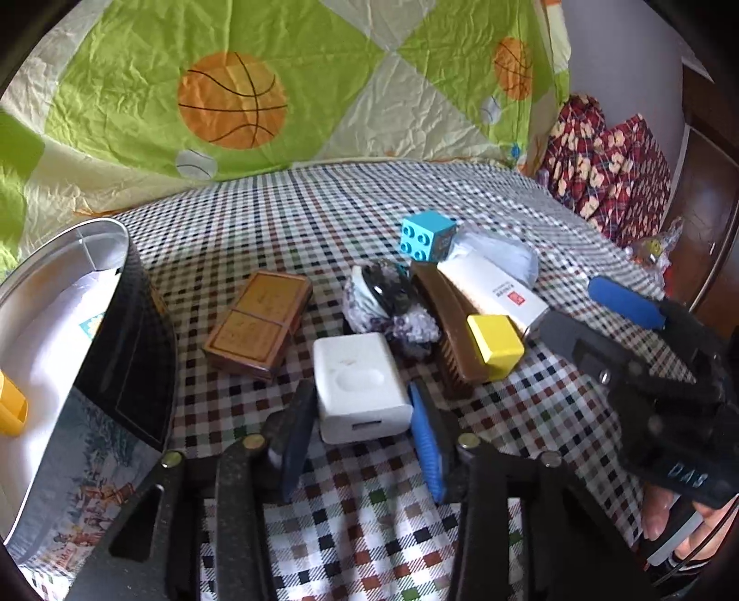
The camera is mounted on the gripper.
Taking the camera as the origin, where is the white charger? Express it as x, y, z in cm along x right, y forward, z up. [0.1, 10.7, -3.2]
